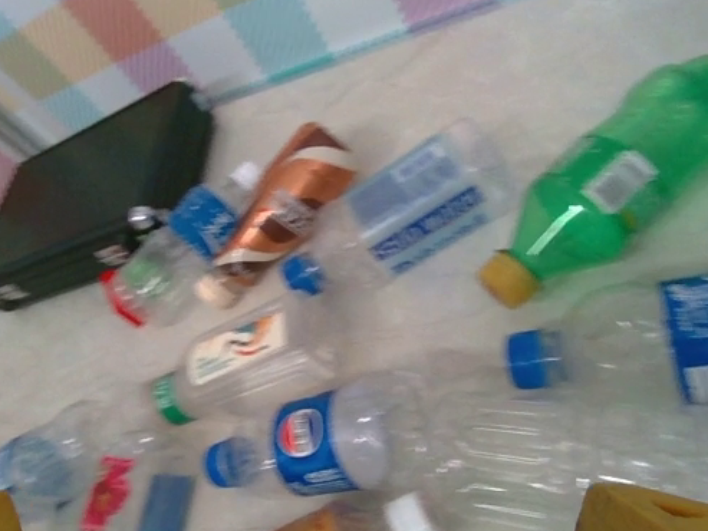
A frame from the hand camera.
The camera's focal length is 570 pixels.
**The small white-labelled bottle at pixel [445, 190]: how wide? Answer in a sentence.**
From the image, the width of the small white-labelled bottle at pixel [445, 190] is estimated at 6.5 cm.

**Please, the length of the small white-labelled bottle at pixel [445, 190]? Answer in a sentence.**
The maximum extent of the small white-labelled bottle at pixel [445, 190] is roughly 15.9 cm.

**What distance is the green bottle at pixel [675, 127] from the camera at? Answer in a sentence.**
The green bottle at pixel [675, 127] is at a depth of 28.0 cm.

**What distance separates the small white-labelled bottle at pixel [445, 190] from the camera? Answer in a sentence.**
Relative to the camera, the small white-labelled bottle at pixel [445, 190] sits at a depth of 34.3 cm.

